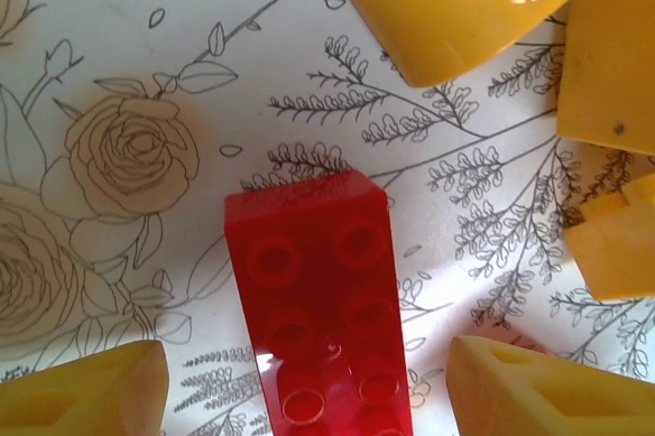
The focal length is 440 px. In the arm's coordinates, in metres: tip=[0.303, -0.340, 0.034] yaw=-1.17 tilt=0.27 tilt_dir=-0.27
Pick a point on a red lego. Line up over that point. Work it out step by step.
Red lego: at (310, 242)
Going straight down, the gripper lands at: (308, 357)
Offset right in the image: about 0.000 m
Offset up in the image: about 0.028 m
Image right, in the arm's axes = (cos(yaw), sin(yaw)) = (cos(-1.17), sin(-1.17)) = (0.390, -0.921)
Image up, in the arm's axes = (-sin(yaw), cos(yaw)) = (0.921, 0.390)
Move = offset right * image right + offset up * image up = 0.000 * (0.390, -0.921) + 0.028 * (0.921, 0.390) = (0.026, 0.011) m
Target = tip + move = (0.303, -0.340) + (0.026, 0.011) = (0.329, -0.329) m
Distance to move = sqrt(0.026^2 + 0.011^2) = 0.028 m
Lined up before moving (within 0.02 m)? 0.028 >= 0.02, so no
